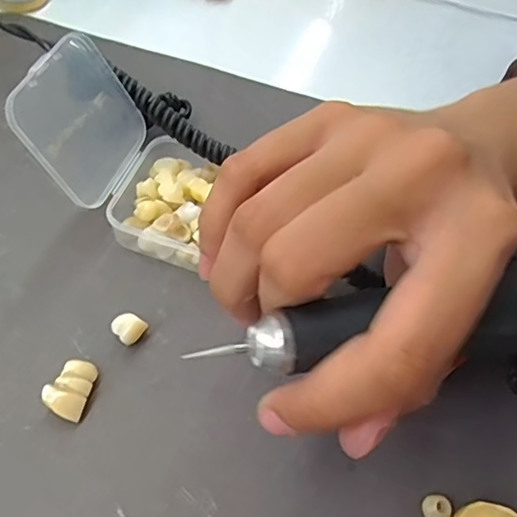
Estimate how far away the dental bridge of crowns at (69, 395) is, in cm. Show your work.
Edge pixels: (85, 360), (61, 419)
True span ≈ 2.2 cm
Apparent span = √((85 − 61)² + (419 − 360)²) = 64 px
Focal length ≈ 540 px
Distance from the camera = focal length × true span ÷ apparent span = 540 × 2.2 ÷ 64 = 18.6 cm
